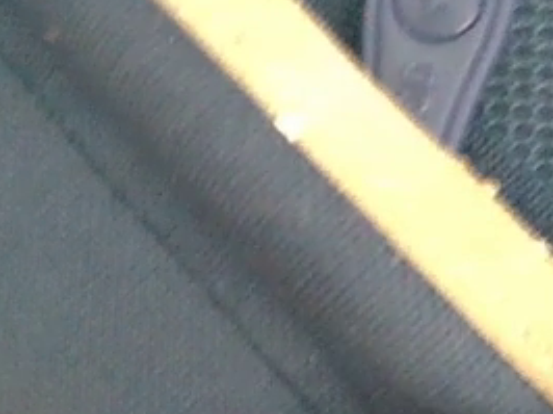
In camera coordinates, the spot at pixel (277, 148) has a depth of 67 mm.
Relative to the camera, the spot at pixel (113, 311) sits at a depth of 69 mm.
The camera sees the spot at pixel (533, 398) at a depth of 61 mm.
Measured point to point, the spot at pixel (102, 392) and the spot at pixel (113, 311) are 7 mm apart.
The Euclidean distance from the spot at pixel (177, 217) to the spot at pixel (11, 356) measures 18 mm.
